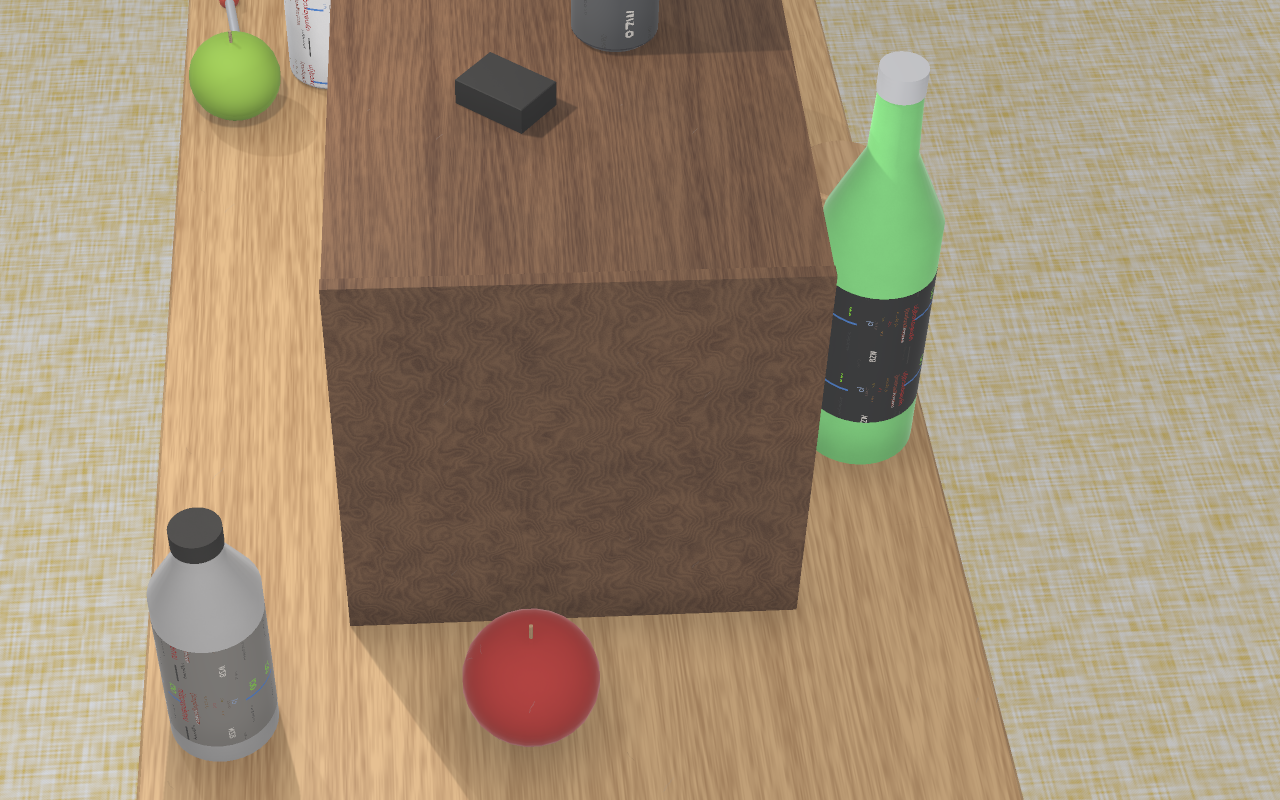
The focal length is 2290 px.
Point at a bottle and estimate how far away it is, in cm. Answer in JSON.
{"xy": [212, 641], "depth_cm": 127.1}
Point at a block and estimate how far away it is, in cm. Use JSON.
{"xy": [505, 92], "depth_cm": 132.1}
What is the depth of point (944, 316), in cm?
265.1
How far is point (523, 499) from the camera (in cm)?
135.3
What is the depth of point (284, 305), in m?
1.63
